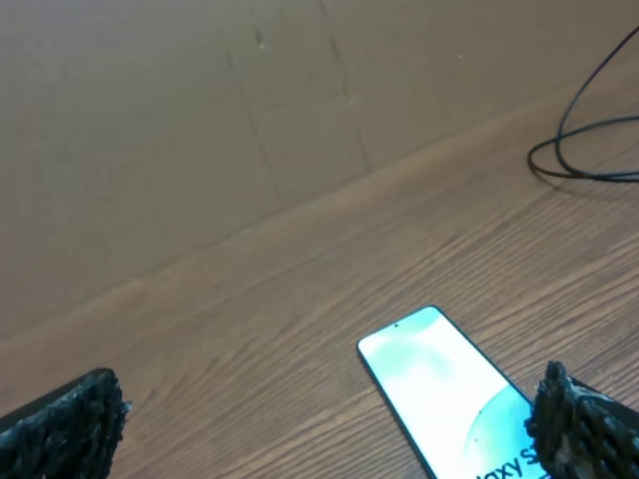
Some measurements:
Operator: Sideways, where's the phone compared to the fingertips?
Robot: 7.9 centimetres to the right
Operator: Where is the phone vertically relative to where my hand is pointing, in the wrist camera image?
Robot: 14.3 centimetres down
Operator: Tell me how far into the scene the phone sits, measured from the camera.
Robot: 27.3 centimetres
